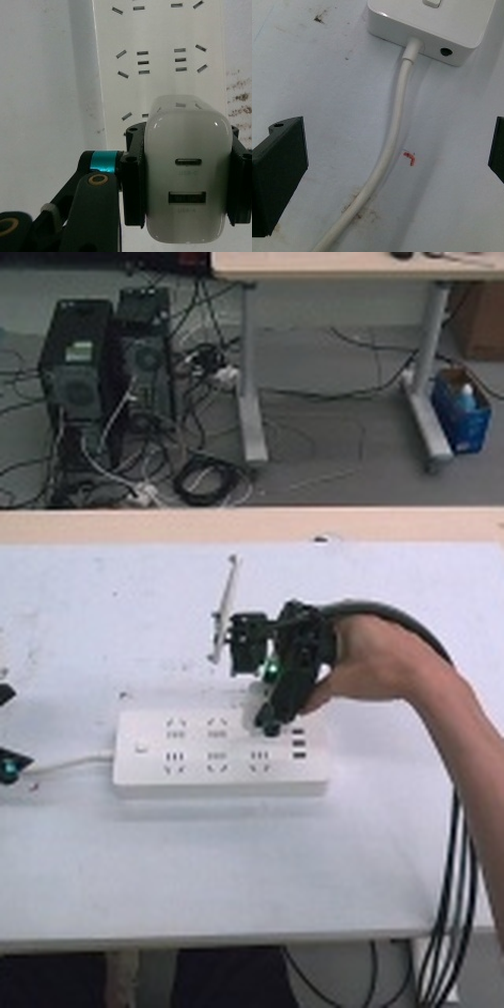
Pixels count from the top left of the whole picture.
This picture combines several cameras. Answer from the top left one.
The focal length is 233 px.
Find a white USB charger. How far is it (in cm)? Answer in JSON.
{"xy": [186, 176], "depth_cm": 8.3}
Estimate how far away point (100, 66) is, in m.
0.156
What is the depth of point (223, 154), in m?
0.082
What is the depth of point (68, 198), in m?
0.073
